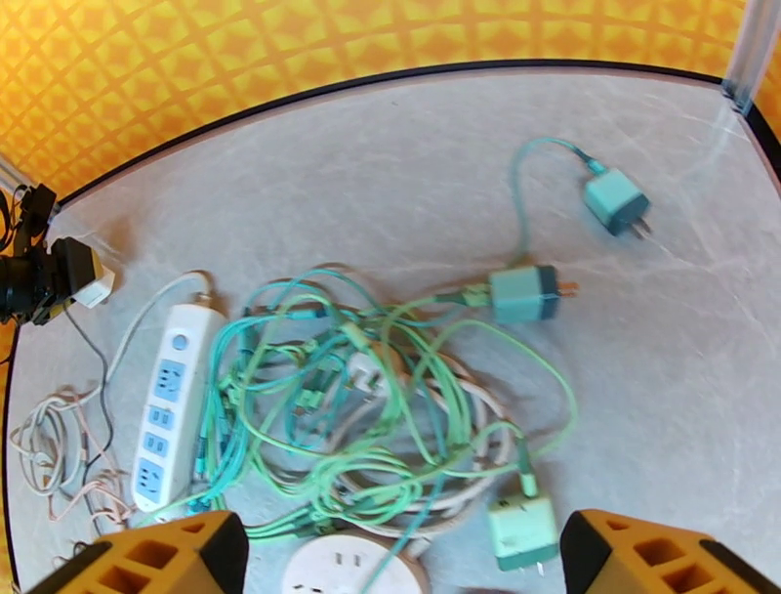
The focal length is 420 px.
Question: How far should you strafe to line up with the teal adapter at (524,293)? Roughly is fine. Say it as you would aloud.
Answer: right: seven centimetres

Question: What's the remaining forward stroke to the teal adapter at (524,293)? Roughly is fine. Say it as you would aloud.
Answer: eighteen centimetres

